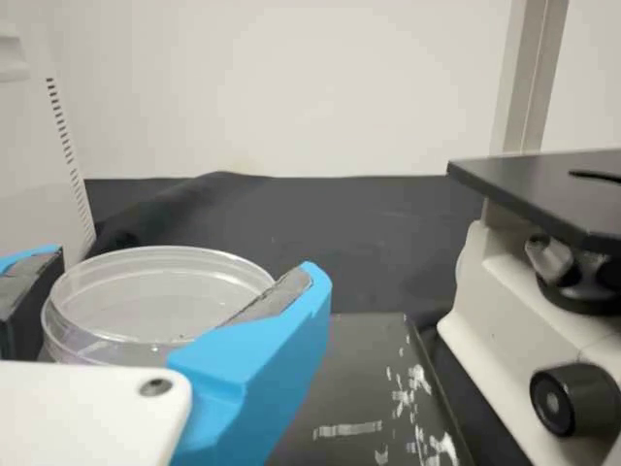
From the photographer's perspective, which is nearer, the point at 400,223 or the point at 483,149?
the point at 400,223

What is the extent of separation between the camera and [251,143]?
98.4cm

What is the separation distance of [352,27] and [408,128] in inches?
9.34

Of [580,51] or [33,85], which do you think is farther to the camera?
[580,51]

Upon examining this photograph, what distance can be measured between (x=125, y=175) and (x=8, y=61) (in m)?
0.65

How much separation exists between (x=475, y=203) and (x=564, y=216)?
0.57 m

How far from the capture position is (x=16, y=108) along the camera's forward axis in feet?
1.40

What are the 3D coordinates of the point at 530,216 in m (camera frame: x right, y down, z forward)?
(0.132, -0.009, 0.257)

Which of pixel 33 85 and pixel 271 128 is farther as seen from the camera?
pixel 271 128

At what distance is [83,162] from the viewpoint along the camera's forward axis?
1.05 metres

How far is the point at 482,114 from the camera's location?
904 millimetres

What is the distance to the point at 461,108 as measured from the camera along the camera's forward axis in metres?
0.90

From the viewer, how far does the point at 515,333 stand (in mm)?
331

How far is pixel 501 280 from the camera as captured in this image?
0.35 metres

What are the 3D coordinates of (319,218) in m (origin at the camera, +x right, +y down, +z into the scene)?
(0.015, -0.023, 0.740)

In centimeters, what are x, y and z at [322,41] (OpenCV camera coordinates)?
(2.4, -39.6, 88.1)

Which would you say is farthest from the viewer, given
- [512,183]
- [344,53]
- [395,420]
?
[344,53]

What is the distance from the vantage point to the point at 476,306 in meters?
0.38

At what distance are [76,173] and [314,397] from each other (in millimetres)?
506

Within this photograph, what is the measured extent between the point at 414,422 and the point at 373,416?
0.02m

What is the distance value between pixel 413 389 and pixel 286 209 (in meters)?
0.60

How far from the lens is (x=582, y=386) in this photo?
0.793 ft

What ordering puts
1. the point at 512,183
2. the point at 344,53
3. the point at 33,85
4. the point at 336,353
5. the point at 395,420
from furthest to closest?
the point at 344,53, the point at 33,85, the point at 512,183, the point at 336,353, the point at 395,420
